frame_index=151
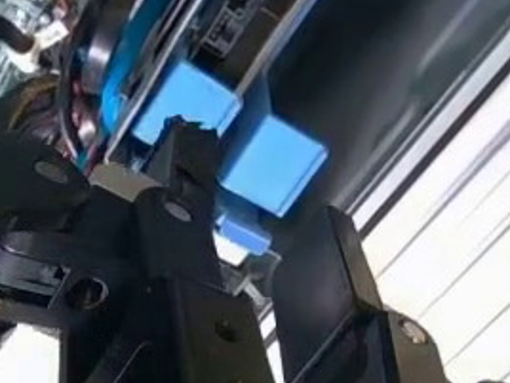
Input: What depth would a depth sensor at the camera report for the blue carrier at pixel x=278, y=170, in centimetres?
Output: 22.2
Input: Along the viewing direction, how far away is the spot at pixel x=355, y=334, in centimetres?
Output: 12.3
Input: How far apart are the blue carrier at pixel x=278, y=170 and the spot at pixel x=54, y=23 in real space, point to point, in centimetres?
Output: 9.5
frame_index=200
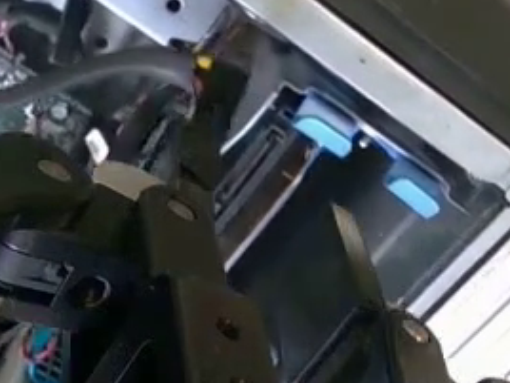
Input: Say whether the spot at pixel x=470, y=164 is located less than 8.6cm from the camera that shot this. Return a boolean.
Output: false
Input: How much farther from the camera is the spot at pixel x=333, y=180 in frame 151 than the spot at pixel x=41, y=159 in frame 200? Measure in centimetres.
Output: 13.7
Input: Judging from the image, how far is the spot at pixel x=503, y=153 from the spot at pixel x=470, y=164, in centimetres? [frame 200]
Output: 0.9
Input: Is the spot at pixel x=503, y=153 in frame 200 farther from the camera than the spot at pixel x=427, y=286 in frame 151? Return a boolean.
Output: false
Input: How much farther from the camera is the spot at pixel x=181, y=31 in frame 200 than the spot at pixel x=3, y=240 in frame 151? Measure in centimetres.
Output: 15.0
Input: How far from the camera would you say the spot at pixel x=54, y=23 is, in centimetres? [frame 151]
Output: 25.3
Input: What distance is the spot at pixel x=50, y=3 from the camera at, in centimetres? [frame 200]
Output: 31.4
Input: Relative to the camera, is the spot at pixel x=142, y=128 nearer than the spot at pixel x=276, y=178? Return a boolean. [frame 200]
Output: false
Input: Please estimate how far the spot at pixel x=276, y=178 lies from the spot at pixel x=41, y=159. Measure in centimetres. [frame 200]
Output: 11.4
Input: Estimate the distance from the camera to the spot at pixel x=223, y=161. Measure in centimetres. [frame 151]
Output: 22.8
